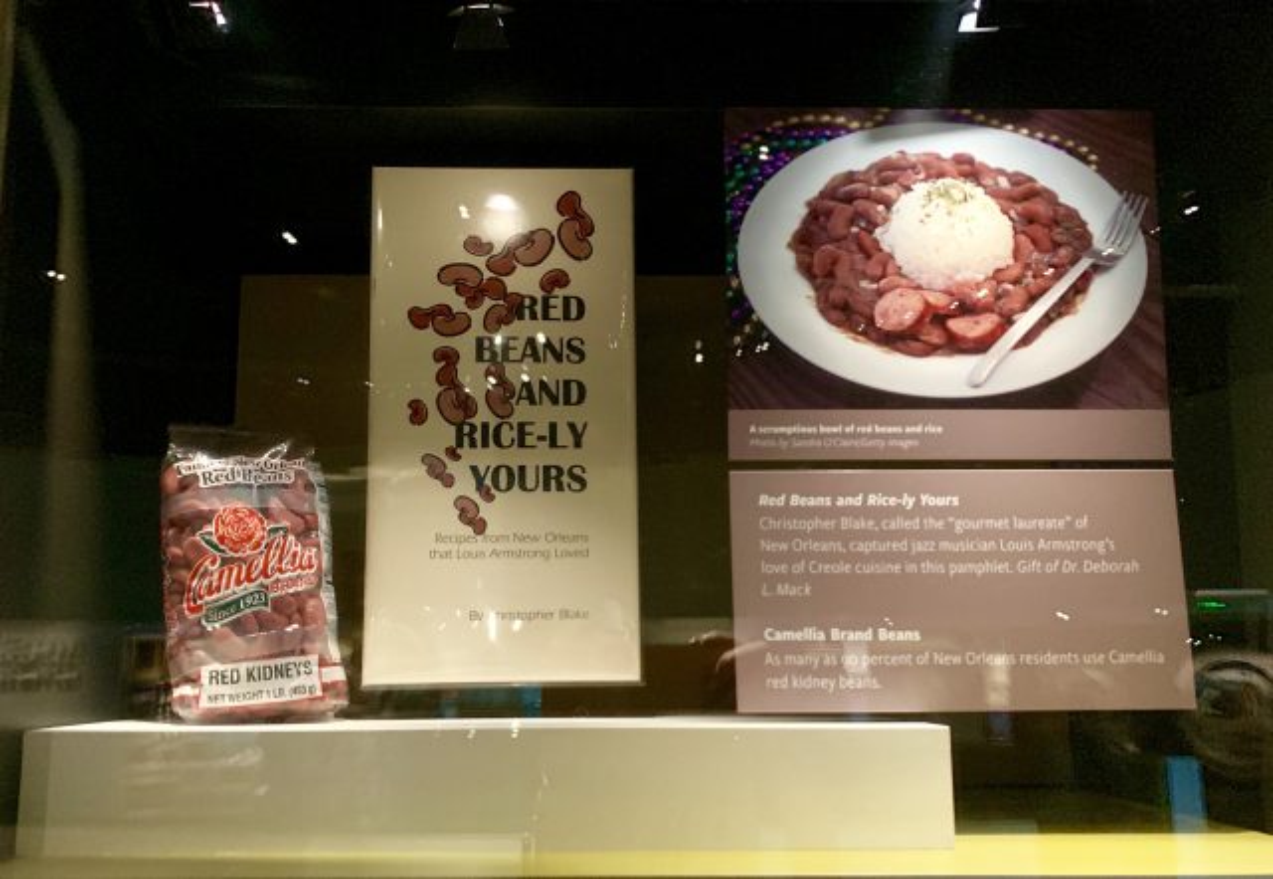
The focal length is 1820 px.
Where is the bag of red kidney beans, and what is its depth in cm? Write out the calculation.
Pixel: (247, 579)
Edge pixels: (229, 430), (265, 720)
Size in pixels = √((265 − 229)² + (720 − 430)²) = 292 px
Actual size ≈ 18.3 cm
Distance from the camera = focal length × actual size / size in pixels = 1820 × 18.3 / 292 = 114.1 cm
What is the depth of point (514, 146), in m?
1.222
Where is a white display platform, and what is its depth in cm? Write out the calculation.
Pixel: (480, 790)
Edge pixels: (26, 790), (949, 782)
Size in pixels = √((949 − 26)² + (790 − 782)²) = 923 px
Actual size ≈ 55.1 cm
Distance from the camera = focal length × actual size / size in pixels = 1820 × 55.1 / 923 = 108.6 cm
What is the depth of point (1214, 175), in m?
1.213
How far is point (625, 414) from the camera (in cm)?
118.2
